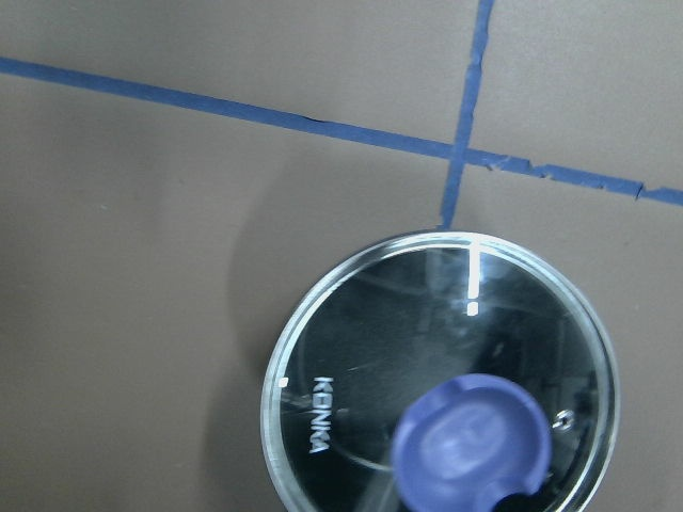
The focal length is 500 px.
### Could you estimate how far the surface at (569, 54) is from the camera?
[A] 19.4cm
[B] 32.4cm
B

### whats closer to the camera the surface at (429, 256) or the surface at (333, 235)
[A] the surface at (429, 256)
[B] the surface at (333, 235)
A

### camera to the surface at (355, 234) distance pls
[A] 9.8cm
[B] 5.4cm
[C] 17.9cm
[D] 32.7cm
D

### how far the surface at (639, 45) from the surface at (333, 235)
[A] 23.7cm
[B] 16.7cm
A

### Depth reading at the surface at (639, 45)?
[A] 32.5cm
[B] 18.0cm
A

